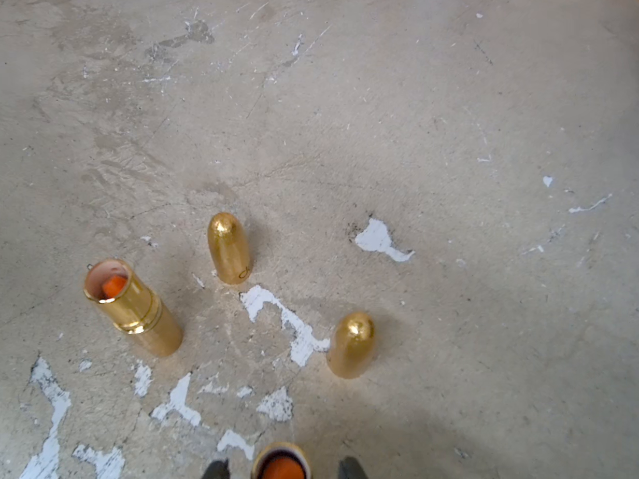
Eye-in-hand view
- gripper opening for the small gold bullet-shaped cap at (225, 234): 18 millimetres
